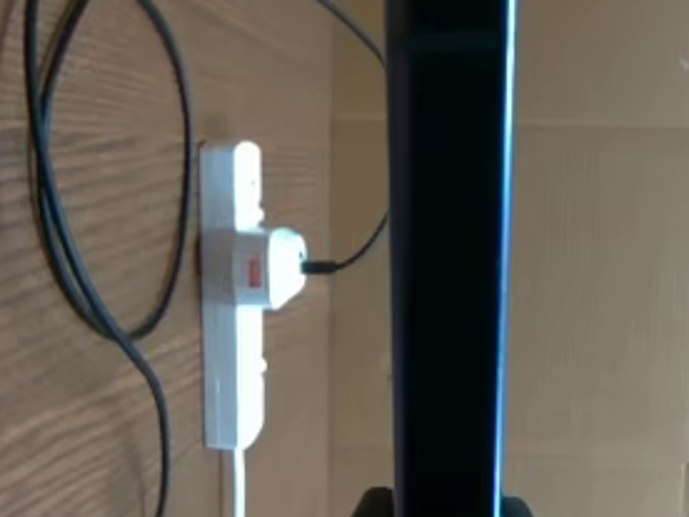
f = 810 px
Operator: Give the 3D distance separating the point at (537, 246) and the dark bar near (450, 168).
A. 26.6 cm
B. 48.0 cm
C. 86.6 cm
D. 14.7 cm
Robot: C. 86.6 cm
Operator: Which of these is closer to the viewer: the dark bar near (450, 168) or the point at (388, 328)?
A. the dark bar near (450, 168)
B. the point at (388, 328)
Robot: A. the dark bar near (450, 168)
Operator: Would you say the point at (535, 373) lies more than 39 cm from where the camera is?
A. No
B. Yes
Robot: B. Yes
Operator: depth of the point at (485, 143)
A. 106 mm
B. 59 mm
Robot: B. 59 mm
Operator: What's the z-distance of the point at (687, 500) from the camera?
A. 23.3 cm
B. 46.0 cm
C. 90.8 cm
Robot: C. 90.8 cm
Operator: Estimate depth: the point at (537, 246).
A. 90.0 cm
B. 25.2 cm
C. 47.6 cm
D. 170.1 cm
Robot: A. 90.0 cm
